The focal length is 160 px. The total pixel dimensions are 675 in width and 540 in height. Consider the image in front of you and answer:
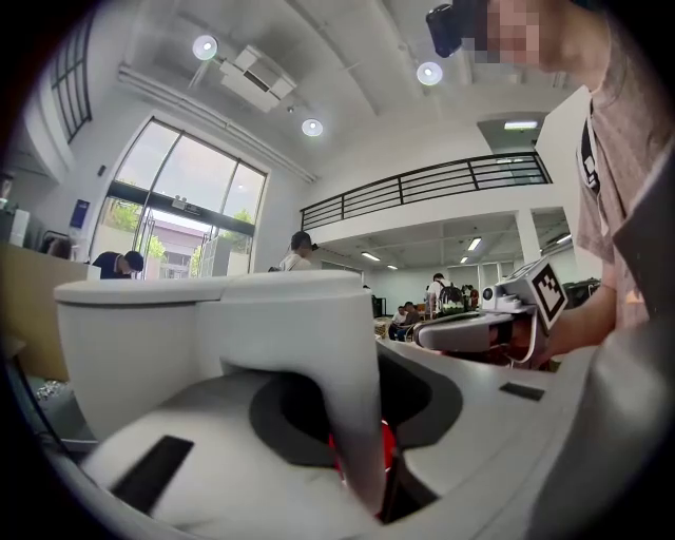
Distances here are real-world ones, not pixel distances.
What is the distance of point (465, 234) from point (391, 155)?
2.500m

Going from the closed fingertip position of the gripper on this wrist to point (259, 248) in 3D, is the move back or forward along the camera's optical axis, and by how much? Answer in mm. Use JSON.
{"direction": "forward", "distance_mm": 3127}

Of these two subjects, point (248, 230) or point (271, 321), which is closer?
point (271, 321)

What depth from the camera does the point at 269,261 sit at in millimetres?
3410

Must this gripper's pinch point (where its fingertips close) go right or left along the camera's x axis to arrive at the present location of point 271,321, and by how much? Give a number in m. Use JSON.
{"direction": "left", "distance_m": 0.042}

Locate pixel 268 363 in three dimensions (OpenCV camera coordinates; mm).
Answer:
(-38, 48, 67)

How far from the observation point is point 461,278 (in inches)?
204.35

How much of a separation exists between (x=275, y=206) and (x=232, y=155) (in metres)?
1.650

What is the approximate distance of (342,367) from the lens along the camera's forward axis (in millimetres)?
67

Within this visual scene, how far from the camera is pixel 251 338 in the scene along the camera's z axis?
0.067 metres

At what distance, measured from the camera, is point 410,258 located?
5.328m

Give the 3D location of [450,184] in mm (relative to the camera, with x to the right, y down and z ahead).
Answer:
(1993, -1561, 2486)

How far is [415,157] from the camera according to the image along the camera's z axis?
113.56 inches

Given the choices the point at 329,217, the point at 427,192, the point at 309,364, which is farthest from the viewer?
the point at 329,217

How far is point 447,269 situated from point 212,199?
290.85 inches

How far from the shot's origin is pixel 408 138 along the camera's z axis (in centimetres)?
297.9

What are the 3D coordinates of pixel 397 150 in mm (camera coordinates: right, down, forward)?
(1199, -2695, 3110)

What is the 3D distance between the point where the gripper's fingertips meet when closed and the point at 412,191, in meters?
3.428

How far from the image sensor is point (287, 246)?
3.841 m

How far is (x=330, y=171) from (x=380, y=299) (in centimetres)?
499.9

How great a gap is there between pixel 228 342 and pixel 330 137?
5053mm

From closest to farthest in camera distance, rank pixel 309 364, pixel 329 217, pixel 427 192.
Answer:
1. pixel 309 364
2. pixel 427 192
3. pixel 329 217

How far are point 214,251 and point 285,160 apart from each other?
3034 millimetres

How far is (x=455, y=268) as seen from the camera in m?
5.341

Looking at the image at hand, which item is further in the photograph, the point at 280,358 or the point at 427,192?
the point at 427,192

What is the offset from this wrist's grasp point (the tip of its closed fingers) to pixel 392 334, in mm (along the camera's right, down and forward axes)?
(1087, 1521, 3304)
